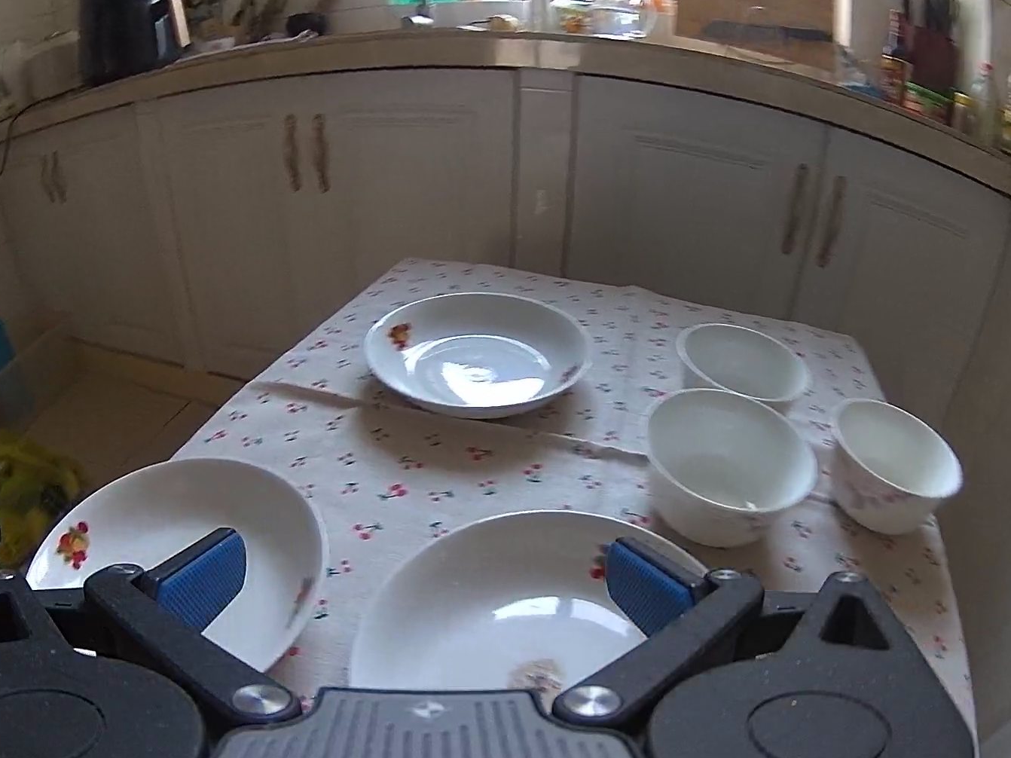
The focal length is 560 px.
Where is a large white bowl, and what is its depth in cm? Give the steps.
Position in the image: (465, 355)
Endpoints: (365, 355), (590, 355)
Size in pixels = 590 − 365 = 225 px
Physical size ≈ 17.9 cm
Depth = focal length × physical size ÷ size in pixels = 560 × 17.9 ÷ 225 = 44.6 cm
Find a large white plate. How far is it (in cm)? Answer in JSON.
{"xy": [143, 518], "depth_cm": 32.3}
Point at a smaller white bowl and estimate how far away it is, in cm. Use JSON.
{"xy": [729, 463], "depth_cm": 33.9}
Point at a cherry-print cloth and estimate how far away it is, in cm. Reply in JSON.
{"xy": [394, 474], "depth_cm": 37.3}
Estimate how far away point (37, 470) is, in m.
0.97
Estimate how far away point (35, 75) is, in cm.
107.4
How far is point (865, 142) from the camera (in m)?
0.55
